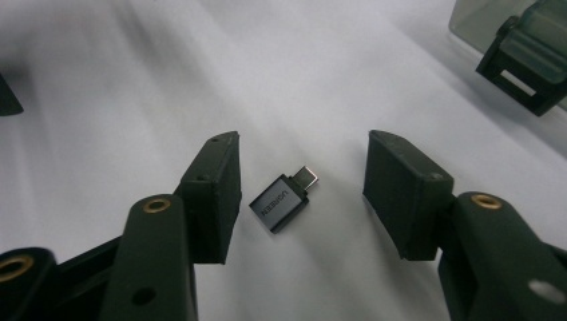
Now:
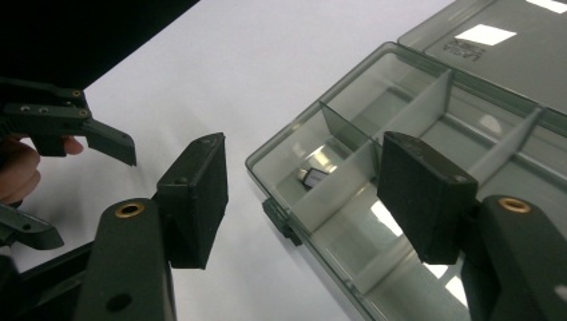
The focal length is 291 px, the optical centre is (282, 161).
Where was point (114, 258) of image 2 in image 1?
on the gripper
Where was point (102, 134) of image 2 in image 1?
moved
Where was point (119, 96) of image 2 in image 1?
out of view
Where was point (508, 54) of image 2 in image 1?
out of view
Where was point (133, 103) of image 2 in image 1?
out of view
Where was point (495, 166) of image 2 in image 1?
out of view
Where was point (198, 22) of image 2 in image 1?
out of view
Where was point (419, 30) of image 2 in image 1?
out of view
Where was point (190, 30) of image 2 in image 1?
out of view
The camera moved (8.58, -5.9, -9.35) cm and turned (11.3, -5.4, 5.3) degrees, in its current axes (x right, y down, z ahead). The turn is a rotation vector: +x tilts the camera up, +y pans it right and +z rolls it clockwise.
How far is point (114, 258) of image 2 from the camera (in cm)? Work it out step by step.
Same point in image 1: it moves with the camera, so can't triangulate
Estimated depth ≈ 5.7 cm
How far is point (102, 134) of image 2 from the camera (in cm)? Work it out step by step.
Same point in image 1: it moved, so can't triangulate
Estimated depth ≈ 20.4 cm
